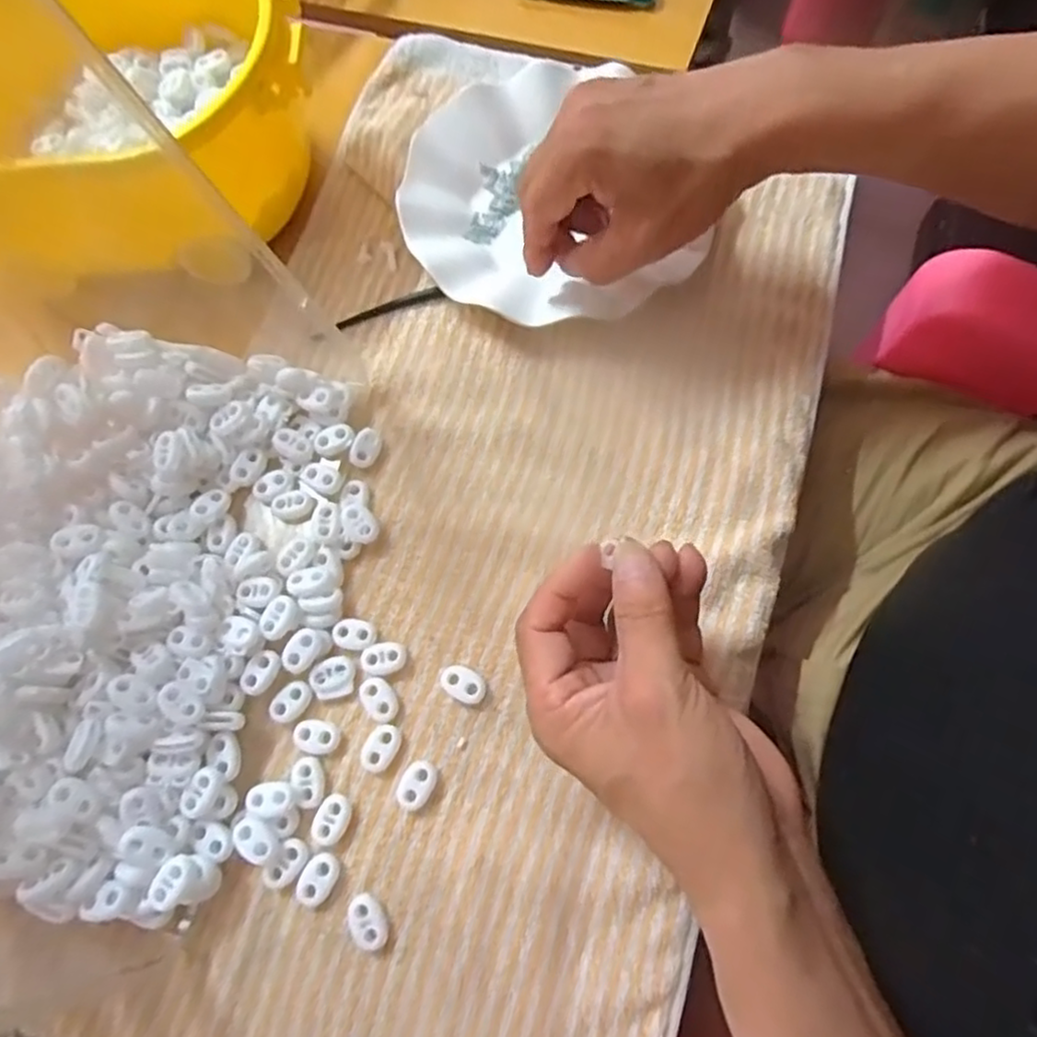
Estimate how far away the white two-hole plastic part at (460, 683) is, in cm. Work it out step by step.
Opposite edges: (440, 685), (486, 685)
Real size ≈ 2.3 cm
Size in the image = 486 - 440 = 46 px
Focal length ≈ 680 px
Distance = focal length × real size / size in the image = 680 × 2.3 / 46 = 34.0 cm
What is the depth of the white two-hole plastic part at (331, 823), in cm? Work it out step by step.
Opposite edges: (343, 795), (317, 846)
Real size ≈ 2.7 cm
Size in the image = √((343 - 317)² + (846 - 795)²) = 57 px
Distance = focal length × real size / size in the image = 680 × 2.7 / 57 = 32.2 cm
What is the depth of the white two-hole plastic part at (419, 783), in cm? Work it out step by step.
Opposite edges: (430, 762), (403, 809)
Real size ≈ 2.5 cm
Size in the image = √((430 - 403)² + (809 - 762)²) = 54 px
Distance = focal length × real size / size in the image = 680 × 2.5 / 54 = 31.5 cm
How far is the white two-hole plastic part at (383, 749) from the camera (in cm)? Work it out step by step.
Opposite edges: (393, 725), (367, 771)
Real size ≈ 2.5 cm
Size in the image = √((393 - 367)² + (771 - 725)²) = 53 px
Distance = focal length × real size / size in the image = 680 × 2.5 / 53 = 32.1 cm
